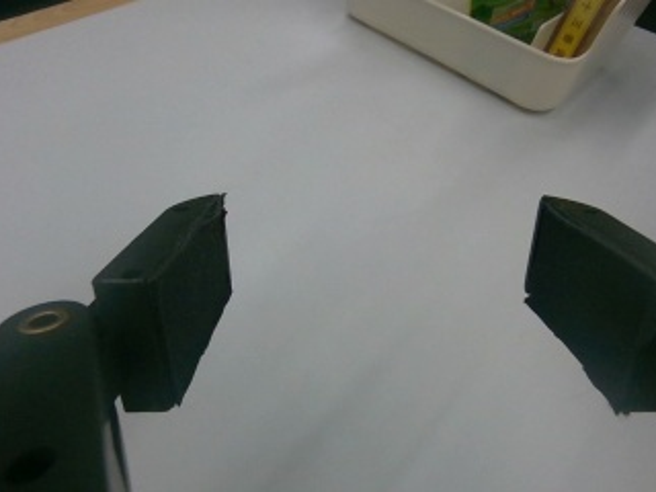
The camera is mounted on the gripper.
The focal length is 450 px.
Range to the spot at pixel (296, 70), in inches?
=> 14.0in
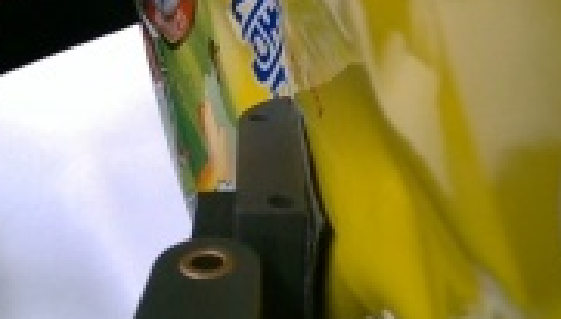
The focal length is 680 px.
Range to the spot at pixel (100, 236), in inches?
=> 13.8in
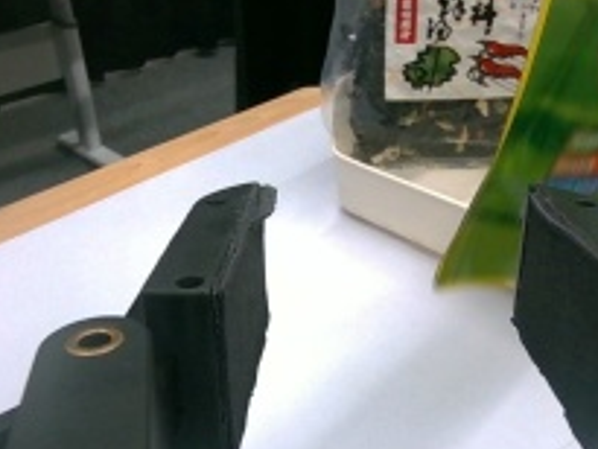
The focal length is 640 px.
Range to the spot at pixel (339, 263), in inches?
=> 16.3in
